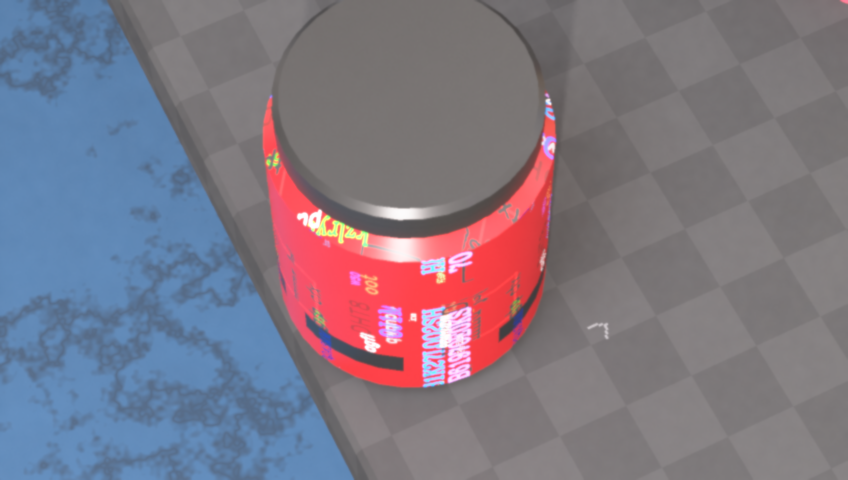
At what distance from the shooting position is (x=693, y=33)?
2.710 feet

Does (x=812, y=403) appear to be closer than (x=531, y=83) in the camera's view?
No

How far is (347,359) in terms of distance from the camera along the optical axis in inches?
29.77

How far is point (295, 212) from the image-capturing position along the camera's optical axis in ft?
2.289

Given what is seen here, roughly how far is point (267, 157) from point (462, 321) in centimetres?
7.4

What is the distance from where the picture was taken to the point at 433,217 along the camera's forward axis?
0.677m

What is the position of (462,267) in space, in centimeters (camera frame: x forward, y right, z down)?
(70.0, 1.0, 0.7)

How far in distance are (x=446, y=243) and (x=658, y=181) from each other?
13.0 centimetres

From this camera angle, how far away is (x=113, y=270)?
1606 mm

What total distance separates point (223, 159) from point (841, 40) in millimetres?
200

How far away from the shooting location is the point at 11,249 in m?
1.613

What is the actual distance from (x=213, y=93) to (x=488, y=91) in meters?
0.150

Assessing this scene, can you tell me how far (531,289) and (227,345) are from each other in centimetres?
84.5

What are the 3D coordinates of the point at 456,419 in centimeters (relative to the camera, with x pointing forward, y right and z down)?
(76.4, 1.0, 5.3)

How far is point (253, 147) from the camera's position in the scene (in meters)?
0.807

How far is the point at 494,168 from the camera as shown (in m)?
0.681

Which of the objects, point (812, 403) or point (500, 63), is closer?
point (500, 63)

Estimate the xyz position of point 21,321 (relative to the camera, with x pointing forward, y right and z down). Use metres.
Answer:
(1.589, -0.248, 0.050)

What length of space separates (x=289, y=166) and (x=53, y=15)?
103.4 centimetres

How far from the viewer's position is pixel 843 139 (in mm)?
807
